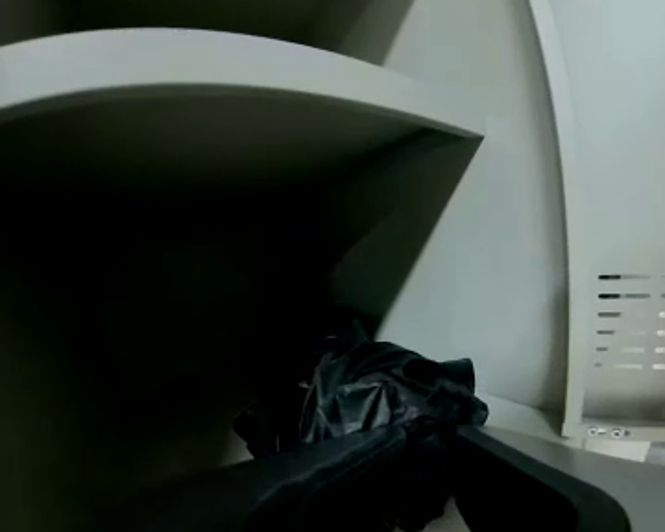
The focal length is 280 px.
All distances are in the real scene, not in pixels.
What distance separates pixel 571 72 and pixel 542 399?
20.8 centimetres

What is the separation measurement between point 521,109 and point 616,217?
0.272ft

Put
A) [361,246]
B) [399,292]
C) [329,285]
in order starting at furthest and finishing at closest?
[329,285] > [361,246] > [399,292]

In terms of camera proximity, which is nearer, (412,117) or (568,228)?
(568,228)

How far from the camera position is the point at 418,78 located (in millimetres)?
192

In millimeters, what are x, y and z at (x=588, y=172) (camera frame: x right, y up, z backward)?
(127, 55, -102)

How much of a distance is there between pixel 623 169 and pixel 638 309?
7.8cm

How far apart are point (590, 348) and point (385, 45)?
0.943 ft

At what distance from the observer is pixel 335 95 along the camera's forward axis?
0.345 feet

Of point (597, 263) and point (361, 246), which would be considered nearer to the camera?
point (597, 263)

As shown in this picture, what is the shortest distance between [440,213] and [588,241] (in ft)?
0.345

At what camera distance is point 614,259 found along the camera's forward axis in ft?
0.317

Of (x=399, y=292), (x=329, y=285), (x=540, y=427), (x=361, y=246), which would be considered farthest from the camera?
(x=329, y=285)

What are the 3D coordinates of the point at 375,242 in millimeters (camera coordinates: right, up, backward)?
(40, 23, -268)

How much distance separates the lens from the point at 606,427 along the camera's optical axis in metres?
0.090

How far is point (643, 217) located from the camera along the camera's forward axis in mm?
82

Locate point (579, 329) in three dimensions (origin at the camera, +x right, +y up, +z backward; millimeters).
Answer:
(122, -31, -101)

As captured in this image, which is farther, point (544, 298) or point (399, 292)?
point (399, 292)

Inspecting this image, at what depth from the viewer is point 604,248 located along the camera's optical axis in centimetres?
10.0

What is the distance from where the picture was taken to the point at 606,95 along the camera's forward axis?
0.088m

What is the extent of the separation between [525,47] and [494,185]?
0.089 meters

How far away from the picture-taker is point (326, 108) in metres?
0.123

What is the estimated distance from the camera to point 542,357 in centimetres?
13.6
